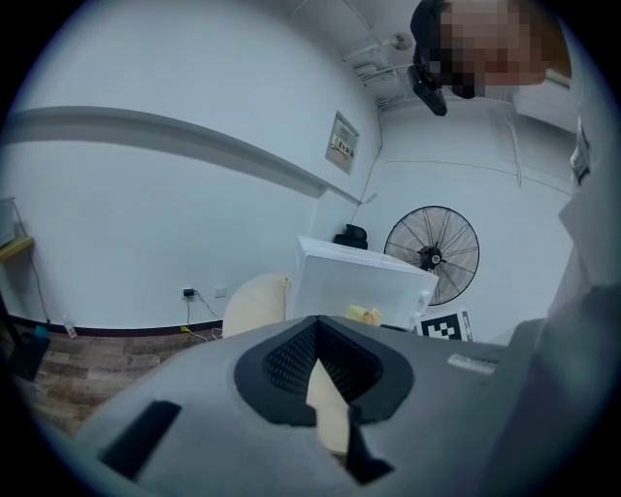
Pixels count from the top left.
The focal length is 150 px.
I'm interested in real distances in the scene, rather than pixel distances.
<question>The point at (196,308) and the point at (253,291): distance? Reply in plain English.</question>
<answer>It comes to 845 millimetres.</answer>
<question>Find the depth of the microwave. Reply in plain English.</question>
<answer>Roughly 339 millimetres.</answer>
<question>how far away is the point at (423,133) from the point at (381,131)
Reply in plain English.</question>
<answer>That's roughly 597 millimetres.</answer>
